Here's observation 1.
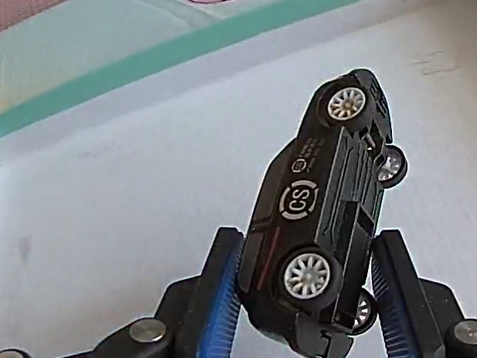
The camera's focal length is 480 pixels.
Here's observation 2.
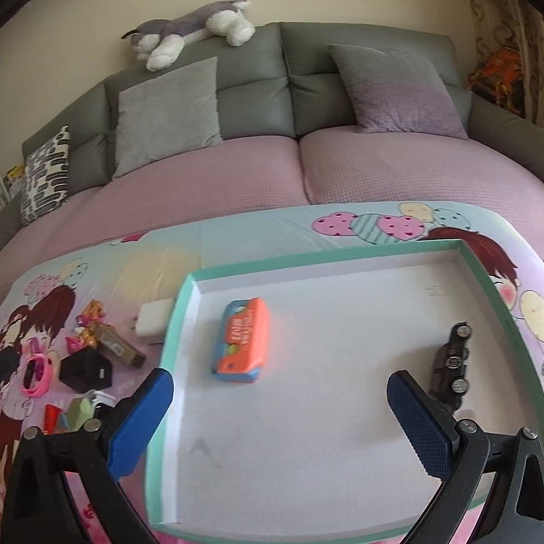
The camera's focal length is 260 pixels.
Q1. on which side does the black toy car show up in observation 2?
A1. right

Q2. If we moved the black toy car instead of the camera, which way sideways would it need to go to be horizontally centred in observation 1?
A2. left

